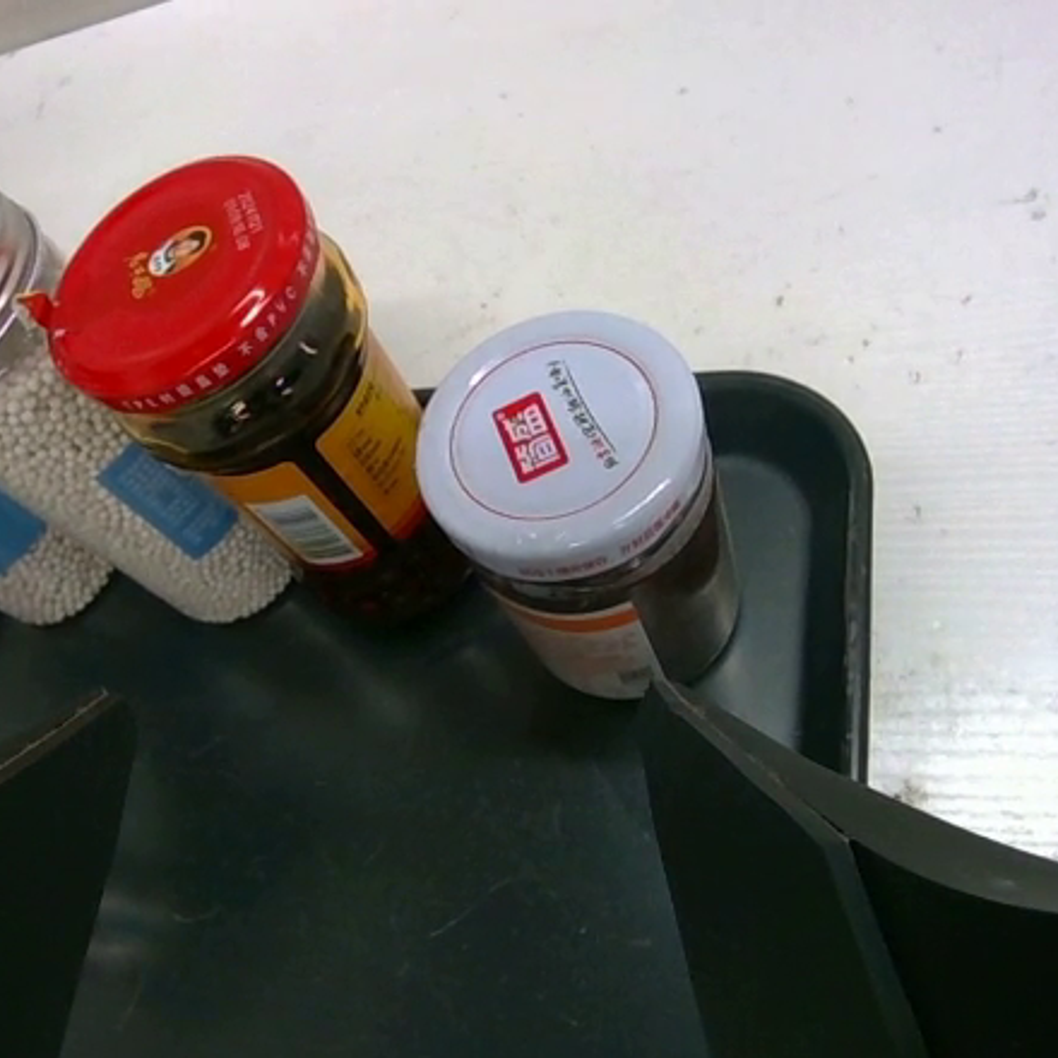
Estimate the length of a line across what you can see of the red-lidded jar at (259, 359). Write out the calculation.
Physical span ≈ 13.5 cm
Endpoints: (112, 212), (466, 565)
Apparent span = √((466 - 112)² + (565 - 212)²) = 500 px
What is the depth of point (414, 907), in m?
0.263
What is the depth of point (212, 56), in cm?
49.0
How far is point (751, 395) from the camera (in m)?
0.267
